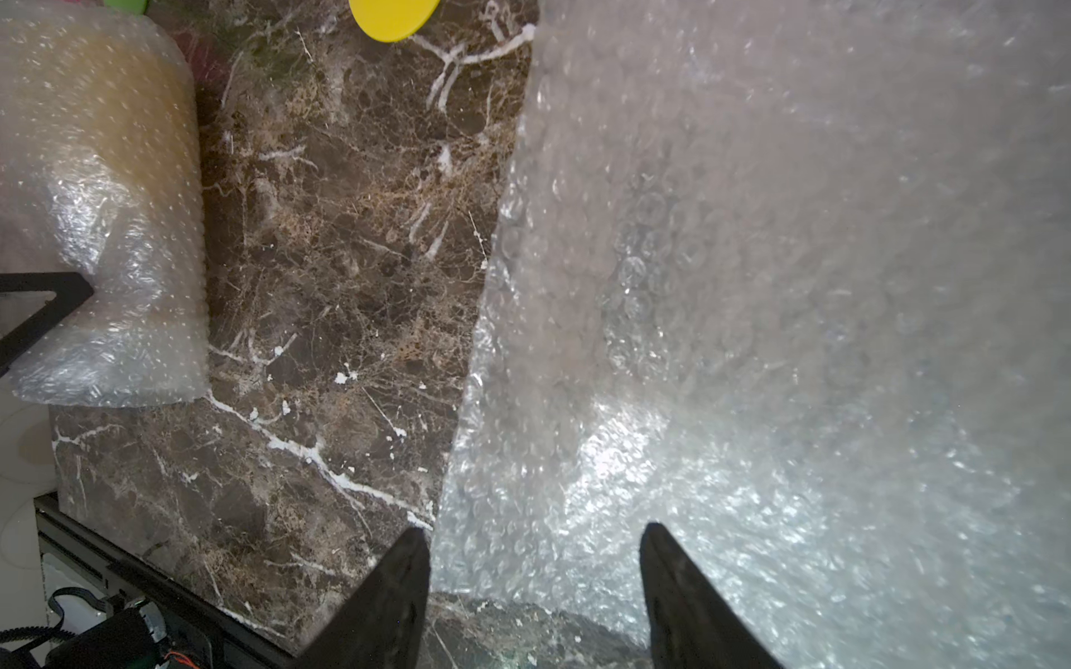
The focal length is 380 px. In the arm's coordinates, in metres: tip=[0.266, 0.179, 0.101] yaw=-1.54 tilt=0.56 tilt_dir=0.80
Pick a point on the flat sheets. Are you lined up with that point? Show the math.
Flat sheets: at (754, 291)
Going straight down, the gripper lands at: (611, 435)
Error right in the image: about 0.055 m
Error up in the image: about 0.063 m
Image right, in the arm's axes = (cos(yaw), sin(yaw)) = (cos(-1.54), sin(-1.54)) = (0.031, -1.000)
Image up, in the arm's axes = (-sin(yaw), cos(yaw)) = (1.000, 0.031)
Move = error right * image right + error up * image up = 0.055 * (0.031, -1.000) + 0.063 * (1.000, 0.031) = (0.065, -0.053) m
New position = tip + move = (0.266, 0.179) + (0.065, -0.053) = (0.331, 0.126) m
Distance to move = sqrt(0.065^2 + (-0.053)^2) = 0.084 m
Lined up (within 0.02 m)? 0.084 >= 0.02, so no
